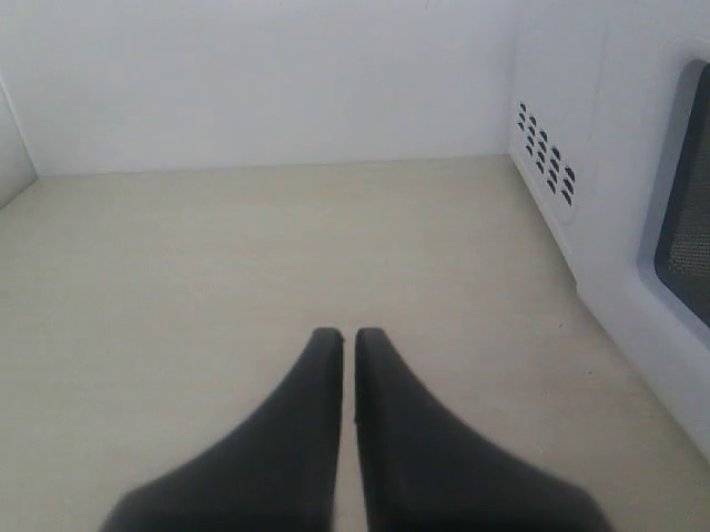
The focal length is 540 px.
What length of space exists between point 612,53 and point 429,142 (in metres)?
0.313

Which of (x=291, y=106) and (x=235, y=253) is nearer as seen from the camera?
(x=235, y=253)

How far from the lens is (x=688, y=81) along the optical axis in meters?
0.279

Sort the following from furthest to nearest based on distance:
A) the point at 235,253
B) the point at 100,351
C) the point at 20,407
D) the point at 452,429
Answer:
the point at 235,253
the point at 100,351
the point at 20,407
the point at 452,429

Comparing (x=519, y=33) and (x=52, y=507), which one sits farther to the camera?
(x=519, y=33)

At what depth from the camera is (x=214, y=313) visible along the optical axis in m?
0.441

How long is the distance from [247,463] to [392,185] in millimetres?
565

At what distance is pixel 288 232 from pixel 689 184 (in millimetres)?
348

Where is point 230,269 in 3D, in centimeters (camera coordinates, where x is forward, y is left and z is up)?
(49.3, 11.1, -2.5)

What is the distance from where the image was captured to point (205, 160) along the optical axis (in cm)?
67.5

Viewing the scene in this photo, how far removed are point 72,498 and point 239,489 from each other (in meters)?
0.312

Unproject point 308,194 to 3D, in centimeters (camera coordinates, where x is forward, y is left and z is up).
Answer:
(61.2, 5.0, 5.3)

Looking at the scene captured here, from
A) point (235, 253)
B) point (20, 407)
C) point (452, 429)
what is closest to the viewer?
point (452, 429)

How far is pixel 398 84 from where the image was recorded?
0.617 m

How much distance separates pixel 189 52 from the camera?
1.984 ft

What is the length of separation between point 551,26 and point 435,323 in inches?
10.57

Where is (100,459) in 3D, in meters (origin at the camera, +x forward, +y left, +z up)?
(0.328, 0.150, -0.130)

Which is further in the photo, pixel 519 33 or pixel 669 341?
pixel 519 33

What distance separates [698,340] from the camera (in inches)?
11.55

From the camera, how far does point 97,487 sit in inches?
12.31

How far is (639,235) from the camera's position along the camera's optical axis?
1.102ft

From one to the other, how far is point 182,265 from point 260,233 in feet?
0.269

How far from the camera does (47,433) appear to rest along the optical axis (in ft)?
1.137
